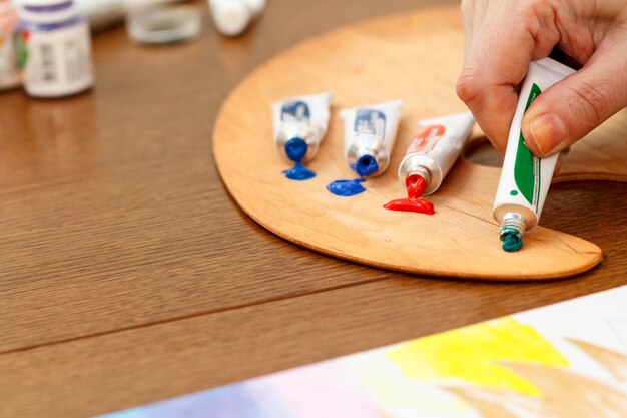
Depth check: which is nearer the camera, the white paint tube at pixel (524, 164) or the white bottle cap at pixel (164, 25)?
That would be the white paint tube.
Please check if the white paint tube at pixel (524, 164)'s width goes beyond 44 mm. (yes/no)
No
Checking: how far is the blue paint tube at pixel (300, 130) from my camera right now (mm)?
608 mm.
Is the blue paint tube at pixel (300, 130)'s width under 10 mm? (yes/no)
No
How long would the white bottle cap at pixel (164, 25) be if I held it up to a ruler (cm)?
My estimate is 4.5 cm.
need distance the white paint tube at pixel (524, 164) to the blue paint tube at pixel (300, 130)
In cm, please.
I'd say 11.6 cm.
